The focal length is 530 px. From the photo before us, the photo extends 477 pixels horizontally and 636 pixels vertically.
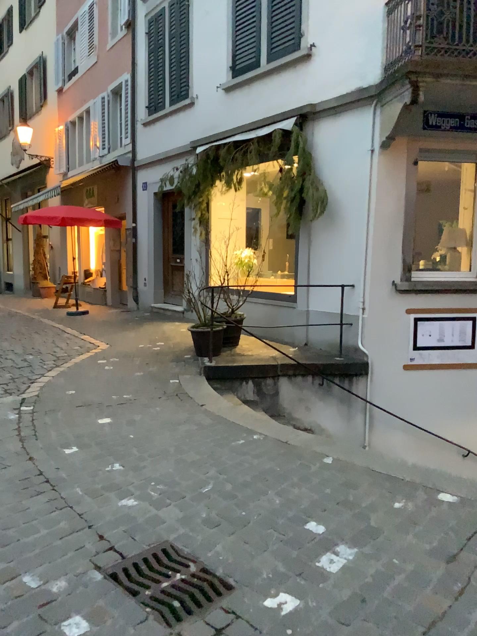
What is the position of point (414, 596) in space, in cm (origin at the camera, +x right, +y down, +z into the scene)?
(72, 116, 213)

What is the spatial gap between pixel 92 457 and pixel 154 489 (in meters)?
0.65

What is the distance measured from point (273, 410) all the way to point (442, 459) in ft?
5.00

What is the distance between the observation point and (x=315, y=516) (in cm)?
274

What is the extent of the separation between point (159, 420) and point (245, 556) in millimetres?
1898

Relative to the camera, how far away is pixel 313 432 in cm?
394

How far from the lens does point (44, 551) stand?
2422 mm

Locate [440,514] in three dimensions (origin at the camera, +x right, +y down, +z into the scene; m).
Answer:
(1.05, 1.05, 2.73)

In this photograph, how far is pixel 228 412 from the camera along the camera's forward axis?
442cm

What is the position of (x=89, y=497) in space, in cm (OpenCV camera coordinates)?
(-83, 104, 294)

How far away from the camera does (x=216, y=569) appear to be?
7.73 feet

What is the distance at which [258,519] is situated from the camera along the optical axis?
2729 mm

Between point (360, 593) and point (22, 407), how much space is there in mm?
3273

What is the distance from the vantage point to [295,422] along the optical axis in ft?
13.7

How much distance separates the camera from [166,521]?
271cm

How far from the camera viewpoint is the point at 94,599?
2127 mm
